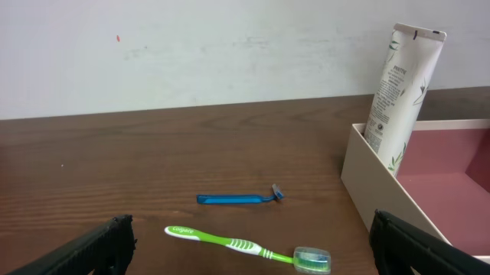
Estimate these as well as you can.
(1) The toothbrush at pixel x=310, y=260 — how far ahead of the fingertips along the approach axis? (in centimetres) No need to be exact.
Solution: 10 centimetres or so.
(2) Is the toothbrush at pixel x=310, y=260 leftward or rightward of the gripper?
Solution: Should be right.
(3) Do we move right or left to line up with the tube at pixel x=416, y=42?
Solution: That's right.
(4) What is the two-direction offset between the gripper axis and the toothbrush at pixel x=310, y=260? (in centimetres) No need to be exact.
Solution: Shift 6 centimetres to the right and 15 centimetres down.
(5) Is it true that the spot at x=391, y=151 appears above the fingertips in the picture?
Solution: Yes.
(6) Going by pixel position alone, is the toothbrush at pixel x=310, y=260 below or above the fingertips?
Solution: The toothbrush at pixel x=310, y=260 appears below the fingertips in the photo.
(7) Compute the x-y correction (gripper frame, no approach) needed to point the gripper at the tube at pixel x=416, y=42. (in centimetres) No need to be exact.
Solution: The alignment correction needed for the tube at pixel x=416, y=42 in the end effector's frame is 16 centimetres to the right and 5 centimetres up.
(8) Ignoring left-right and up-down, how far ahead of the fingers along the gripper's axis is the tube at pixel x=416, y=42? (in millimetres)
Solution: 180 millimetres from the fingertips.
